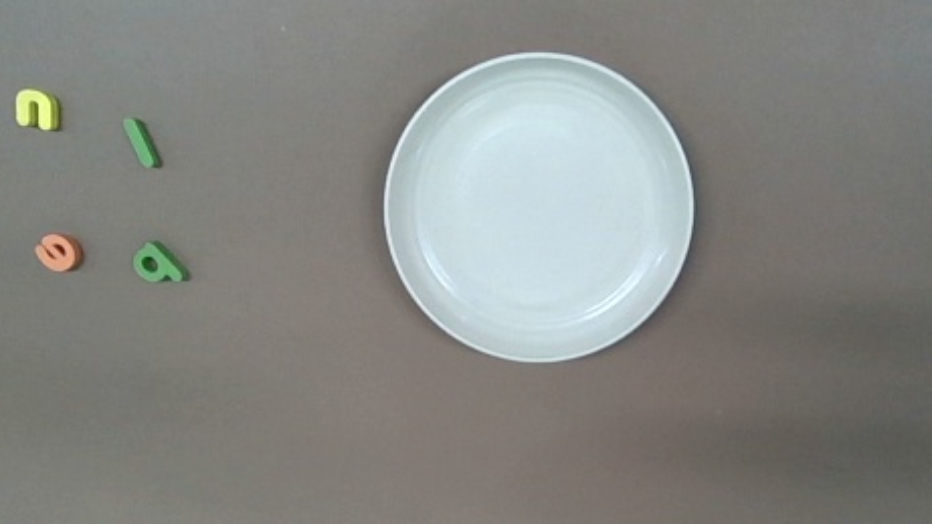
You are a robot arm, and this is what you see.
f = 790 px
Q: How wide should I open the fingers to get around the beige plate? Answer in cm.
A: around 20 cm
